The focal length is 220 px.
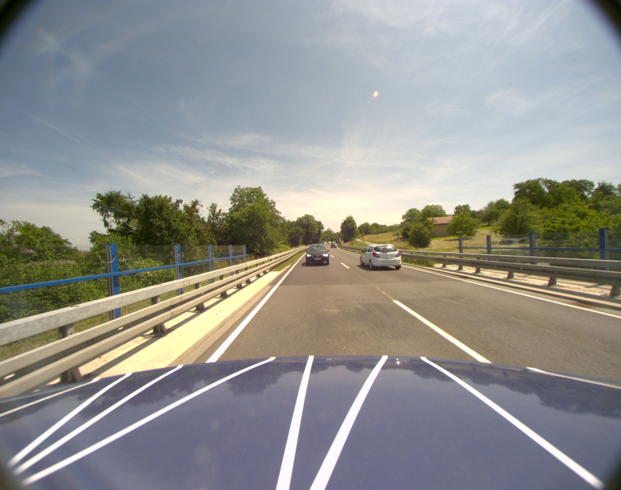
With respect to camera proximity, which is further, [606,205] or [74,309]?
[606,205]

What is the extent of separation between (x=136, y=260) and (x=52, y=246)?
4827cm

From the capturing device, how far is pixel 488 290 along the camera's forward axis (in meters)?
7.75

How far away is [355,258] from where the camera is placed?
2728cm

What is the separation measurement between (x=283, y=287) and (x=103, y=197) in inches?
920

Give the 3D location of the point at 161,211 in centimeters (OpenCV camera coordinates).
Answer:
(-1343, -323, 1956)

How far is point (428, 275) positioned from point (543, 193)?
75.1m

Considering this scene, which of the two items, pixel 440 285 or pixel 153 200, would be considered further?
pixel 153 200

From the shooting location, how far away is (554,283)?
20.1 feet

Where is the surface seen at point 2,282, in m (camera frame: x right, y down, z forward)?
(-14.87, 1.67, 10.50)

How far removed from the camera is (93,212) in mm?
20706

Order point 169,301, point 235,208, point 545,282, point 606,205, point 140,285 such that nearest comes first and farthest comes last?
point 169,301 < point 545,282 < point 140,285 < point 235,208 < point 606,205

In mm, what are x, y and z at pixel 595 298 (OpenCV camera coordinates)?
(7528, 1361, 5796)

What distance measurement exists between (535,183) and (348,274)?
259 feet

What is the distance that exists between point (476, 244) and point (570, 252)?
2935 centimetres

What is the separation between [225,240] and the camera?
116 ft

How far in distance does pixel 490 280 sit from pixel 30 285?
68.5 feet

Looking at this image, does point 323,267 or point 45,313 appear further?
point 323,267

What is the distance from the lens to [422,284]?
9.59 meters

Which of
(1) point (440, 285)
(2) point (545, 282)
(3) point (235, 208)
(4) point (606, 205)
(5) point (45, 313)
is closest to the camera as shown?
(2) point (545, 282)

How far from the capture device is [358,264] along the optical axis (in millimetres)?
19709

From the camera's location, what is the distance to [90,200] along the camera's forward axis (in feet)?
68.3

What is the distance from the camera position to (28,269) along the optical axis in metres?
10.9
